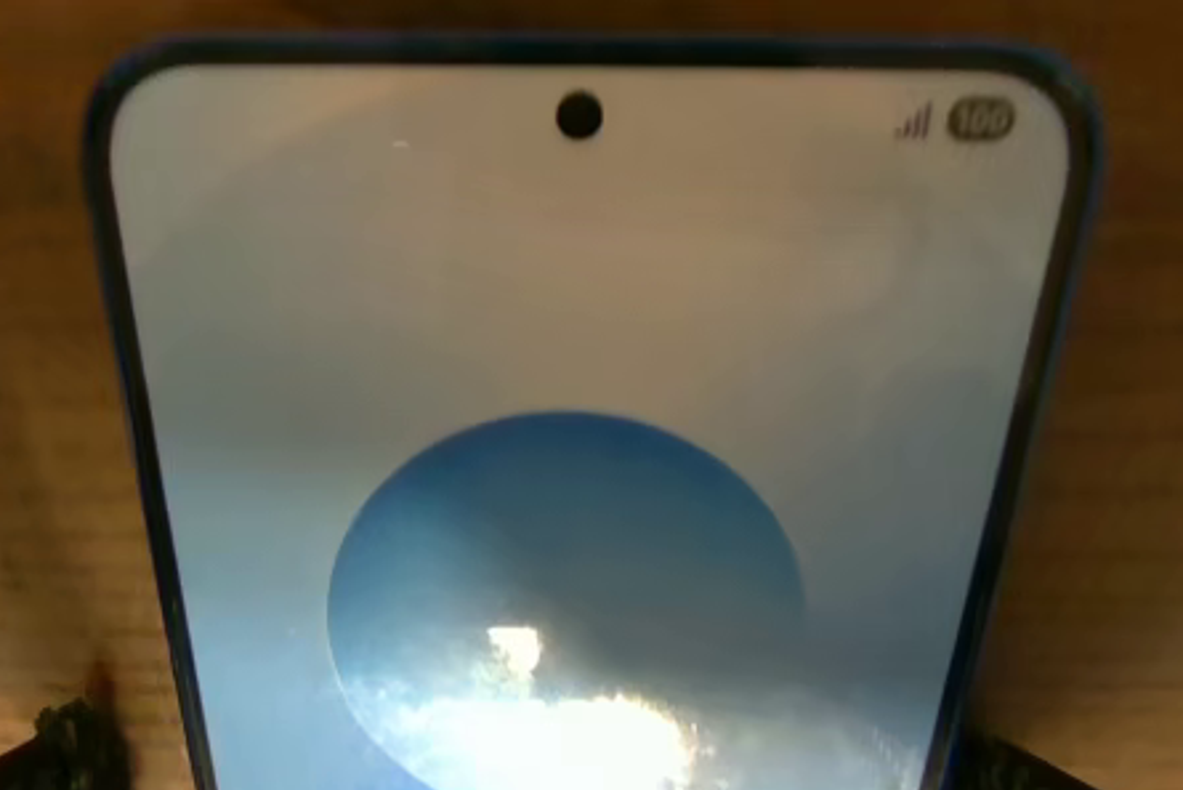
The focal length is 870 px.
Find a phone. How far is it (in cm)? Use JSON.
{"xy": [586, 307], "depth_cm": 6.9}
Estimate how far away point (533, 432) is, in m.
0.073
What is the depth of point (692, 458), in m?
0.074
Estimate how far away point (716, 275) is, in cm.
6.8
